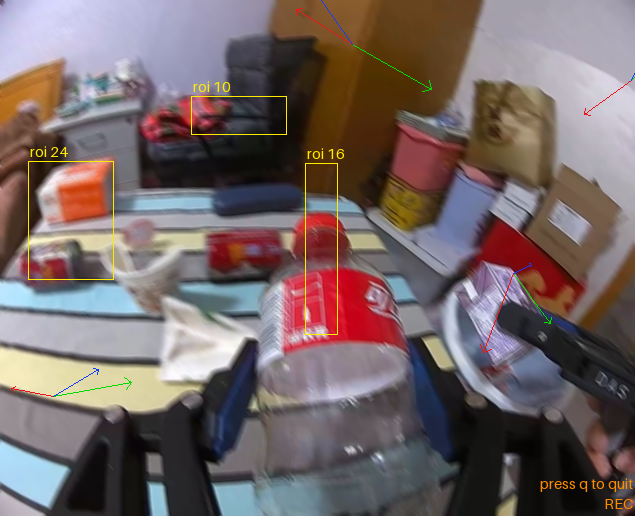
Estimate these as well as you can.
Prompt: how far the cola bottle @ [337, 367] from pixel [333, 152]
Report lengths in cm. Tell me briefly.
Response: roughly 89.0 cm

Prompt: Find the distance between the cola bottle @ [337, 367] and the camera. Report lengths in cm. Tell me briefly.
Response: Somewhere near 8.2 cm.

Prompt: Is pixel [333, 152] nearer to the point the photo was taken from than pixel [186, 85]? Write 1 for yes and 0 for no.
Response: 1

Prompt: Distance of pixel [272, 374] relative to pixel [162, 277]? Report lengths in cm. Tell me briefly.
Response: approx 16.2 cm

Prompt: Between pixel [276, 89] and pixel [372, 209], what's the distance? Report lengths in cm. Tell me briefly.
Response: roughly 59.6 cm

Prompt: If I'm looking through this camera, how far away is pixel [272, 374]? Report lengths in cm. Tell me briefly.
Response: Maybe 8.9 cm.

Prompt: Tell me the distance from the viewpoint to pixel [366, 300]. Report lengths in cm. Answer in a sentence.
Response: I'd estimate 9.9 cm.

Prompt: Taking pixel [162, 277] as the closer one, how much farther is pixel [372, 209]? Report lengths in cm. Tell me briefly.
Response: Around 90.7 cm deeper.

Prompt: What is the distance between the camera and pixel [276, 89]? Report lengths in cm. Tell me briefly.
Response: Maybe 76.3 cm.

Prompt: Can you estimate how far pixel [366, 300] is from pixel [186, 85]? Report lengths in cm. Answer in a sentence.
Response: The distance is about 148.4 cm.

